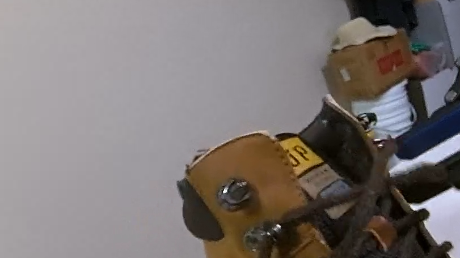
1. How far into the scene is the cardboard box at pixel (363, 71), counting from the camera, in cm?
215.0
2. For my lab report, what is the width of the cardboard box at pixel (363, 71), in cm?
28.9
